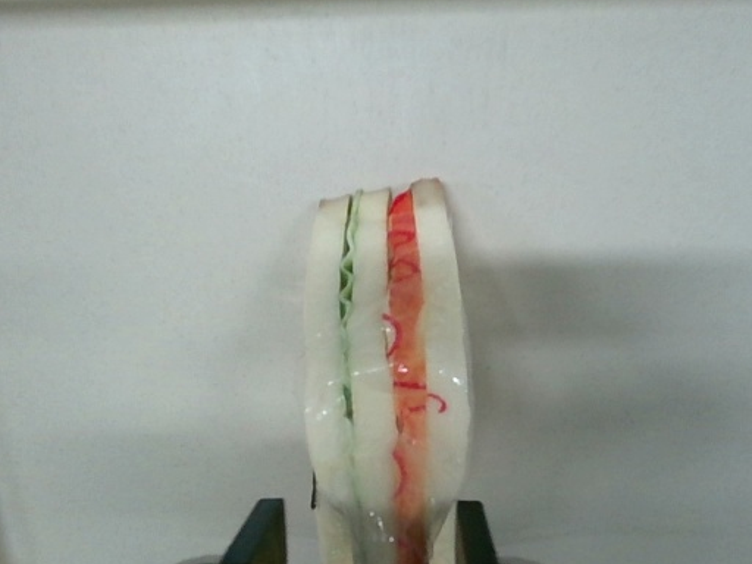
Tell me how much farther the gripper must advance to line up with the tray located at (646, 204). Report lengths in centimeters.
5.9 centimetres

Work out how much the end effector should move sideways and vertically to point at the tray located at (646, 204). Report lengths in centimeters.
Right by 9.7 centimetres; up by 9.5 centimetres

Give the straight-line distance between the sandwich located at (389, 397) and the tool tip. Report lengths in centimeters.
3.8 centimetres

